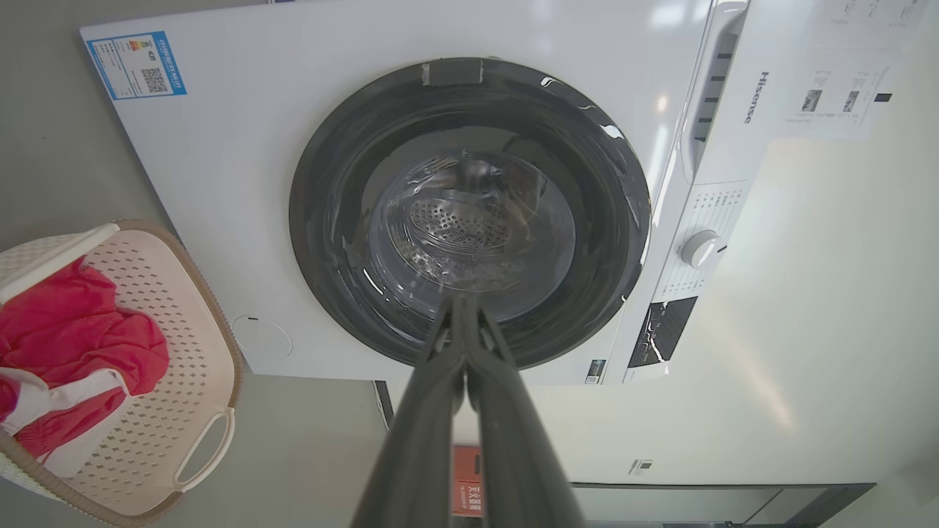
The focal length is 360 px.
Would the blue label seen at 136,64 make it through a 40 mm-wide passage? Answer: No.
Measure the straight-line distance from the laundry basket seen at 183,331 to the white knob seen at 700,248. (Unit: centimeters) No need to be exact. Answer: Between the laundry basket seen at 183,331 and the white knob seen at 700,248, the distance is 78 cm.
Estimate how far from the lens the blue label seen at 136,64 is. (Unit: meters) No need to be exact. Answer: In camera coordinates, the blue label seen at 136,64 has a depth of 0.44 m.
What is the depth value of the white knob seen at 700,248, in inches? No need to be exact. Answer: The white knob seen at 700,248 has a depth from the camera of 22 in.
